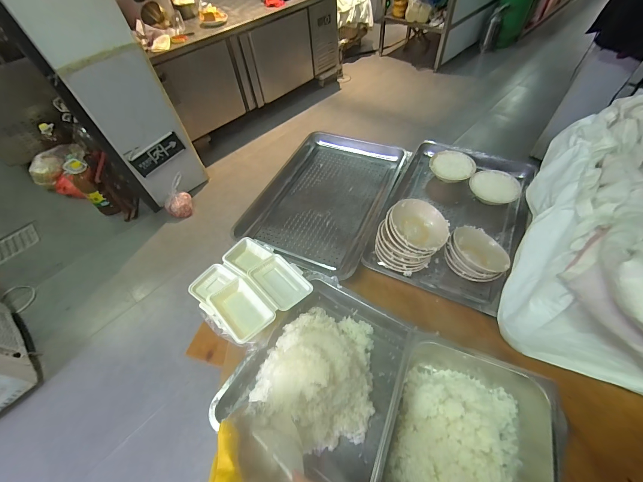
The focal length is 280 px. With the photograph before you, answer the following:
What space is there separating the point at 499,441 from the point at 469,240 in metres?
0.428

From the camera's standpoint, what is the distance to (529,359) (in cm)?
63.4

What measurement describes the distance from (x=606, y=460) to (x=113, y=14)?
2295 mm

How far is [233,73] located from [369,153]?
5.890ft

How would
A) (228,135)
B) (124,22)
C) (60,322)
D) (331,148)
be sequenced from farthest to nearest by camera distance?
(228,135), (60,322), (124,22), (331,148)

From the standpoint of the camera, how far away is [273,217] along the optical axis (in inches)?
36.62

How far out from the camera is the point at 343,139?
1.114 metres

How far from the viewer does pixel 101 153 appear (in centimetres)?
189.0

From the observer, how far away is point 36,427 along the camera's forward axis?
130.5 cm

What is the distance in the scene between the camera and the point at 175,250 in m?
1.836

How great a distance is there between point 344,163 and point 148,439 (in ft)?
4.811

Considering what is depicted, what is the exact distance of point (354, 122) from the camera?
2.643 m

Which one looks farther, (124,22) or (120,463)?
(124,22)

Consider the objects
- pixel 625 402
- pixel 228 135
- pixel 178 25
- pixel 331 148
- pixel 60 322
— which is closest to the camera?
pixel 625 402

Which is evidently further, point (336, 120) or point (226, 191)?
point (336, 120)

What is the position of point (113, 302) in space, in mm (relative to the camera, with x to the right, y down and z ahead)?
(-1244, 367, 1688)

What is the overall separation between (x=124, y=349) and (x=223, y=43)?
2.160 m

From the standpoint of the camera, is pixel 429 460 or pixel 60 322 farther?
pixel 60 322

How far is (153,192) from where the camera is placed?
1.987 metres

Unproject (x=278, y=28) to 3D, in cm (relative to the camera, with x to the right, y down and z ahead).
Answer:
(-35.7, -174.1, 231.5)

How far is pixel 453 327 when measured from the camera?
696 millimetres

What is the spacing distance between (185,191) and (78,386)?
131.1cm

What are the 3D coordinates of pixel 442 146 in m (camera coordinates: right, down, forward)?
(0.445, -0.349, 1.040)
